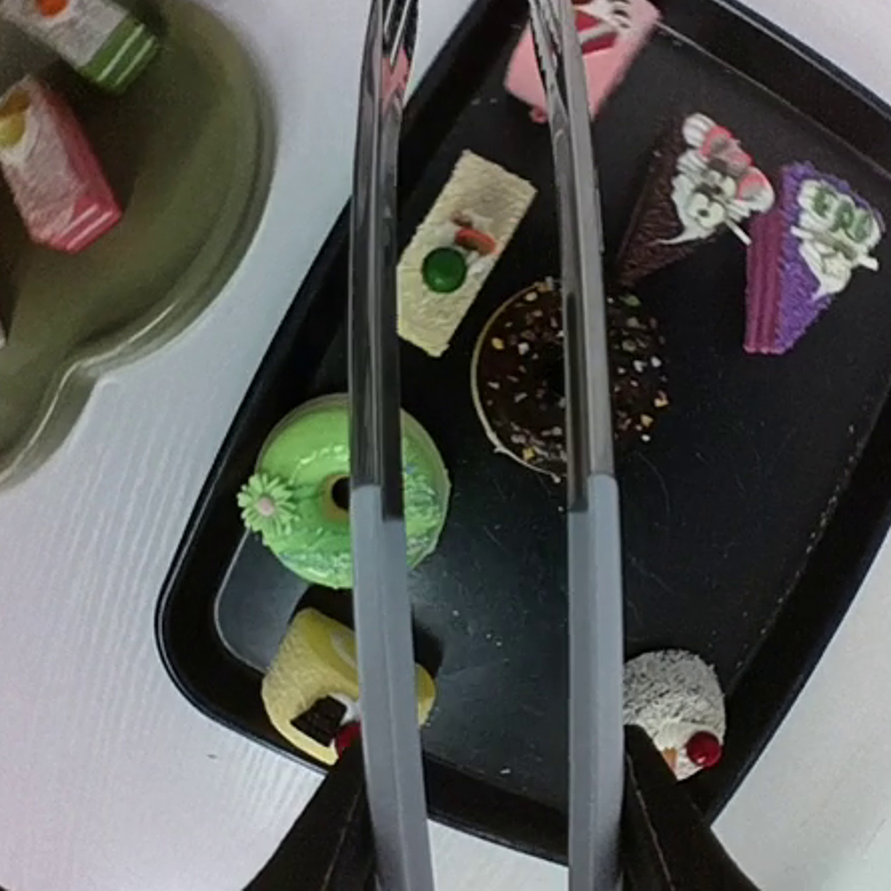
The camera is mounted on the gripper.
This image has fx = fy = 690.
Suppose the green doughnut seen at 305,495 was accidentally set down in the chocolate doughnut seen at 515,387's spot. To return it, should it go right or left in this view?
Left
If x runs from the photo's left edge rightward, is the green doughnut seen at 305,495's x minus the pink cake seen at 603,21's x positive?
No
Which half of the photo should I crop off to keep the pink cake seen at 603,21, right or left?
Left
